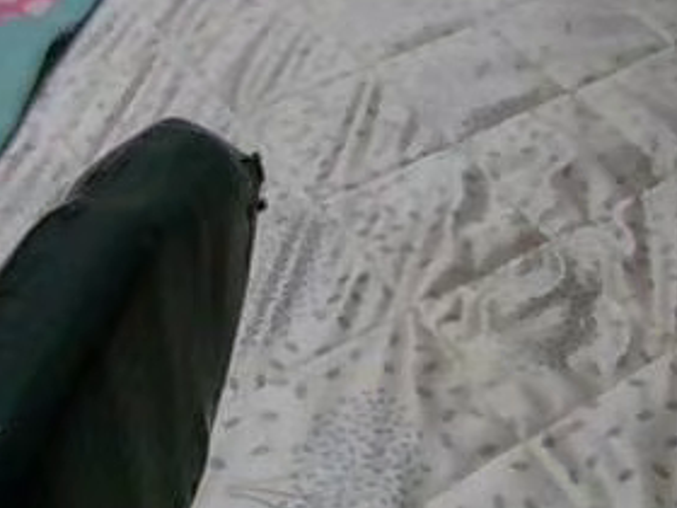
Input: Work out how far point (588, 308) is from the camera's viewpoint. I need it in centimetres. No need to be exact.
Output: roughly 51 cm
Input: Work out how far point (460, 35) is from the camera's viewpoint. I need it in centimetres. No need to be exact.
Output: roughly 66 cm
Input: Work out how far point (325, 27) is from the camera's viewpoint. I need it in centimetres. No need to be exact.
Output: roughly 68 cm
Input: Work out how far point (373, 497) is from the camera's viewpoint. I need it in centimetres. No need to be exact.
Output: roughly 46 cm
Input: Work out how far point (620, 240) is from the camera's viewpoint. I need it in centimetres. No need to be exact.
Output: roughly 54 cm
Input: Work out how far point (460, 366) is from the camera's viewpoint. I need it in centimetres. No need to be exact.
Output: roughly 49 cm
